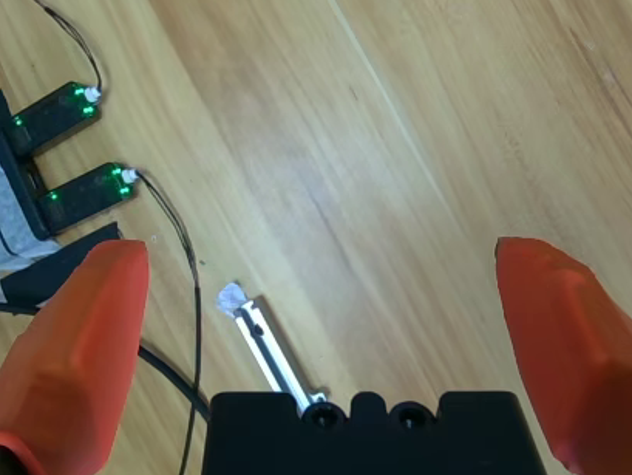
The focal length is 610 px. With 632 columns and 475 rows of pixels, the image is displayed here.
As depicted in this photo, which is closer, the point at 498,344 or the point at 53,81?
the point at 498,344

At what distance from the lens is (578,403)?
0.106m

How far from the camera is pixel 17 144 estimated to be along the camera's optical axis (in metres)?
0.347

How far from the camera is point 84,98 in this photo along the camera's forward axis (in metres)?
0.340

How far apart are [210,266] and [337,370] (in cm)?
9.3

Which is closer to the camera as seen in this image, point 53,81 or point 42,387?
point 42,387

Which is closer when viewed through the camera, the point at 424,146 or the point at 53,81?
the point at 424,146

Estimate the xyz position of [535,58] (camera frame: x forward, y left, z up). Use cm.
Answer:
(31.0, -11.2, 9.2)

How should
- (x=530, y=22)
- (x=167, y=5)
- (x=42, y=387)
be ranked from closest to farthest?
(x=42, y=387) < (x=530, y=22) < (x=167, y=5)

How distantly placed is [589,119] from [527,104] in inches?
1.23

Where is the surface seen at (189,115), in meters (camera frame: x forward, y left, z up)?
(0.343, 0.072, 0.070)

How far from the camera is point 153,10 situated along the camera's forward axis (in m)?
0.341

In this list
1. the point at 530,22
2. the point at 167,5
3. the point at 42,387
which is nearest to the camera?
the point at 42,387

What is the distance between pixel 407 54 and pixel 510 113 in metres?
0.062

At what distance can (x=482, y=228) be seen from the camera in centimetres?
32.1

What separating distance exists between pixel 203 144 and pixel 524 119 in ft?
0.572

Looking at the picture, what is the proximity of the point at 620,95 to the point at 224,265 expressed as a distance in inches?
8.92

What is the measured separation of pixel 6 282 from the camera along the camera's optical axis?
0.370 meters

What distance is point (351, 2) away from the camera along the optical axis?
32.2 cm

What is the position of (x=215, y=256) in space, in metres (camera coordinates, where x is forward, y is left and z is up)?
(0.347, 0.058, -0.011)

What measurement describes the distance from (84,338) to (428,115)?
10.05 inches

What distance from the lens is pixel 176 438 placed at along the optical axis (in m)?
0.361

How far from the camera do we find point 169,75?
1.125 feet
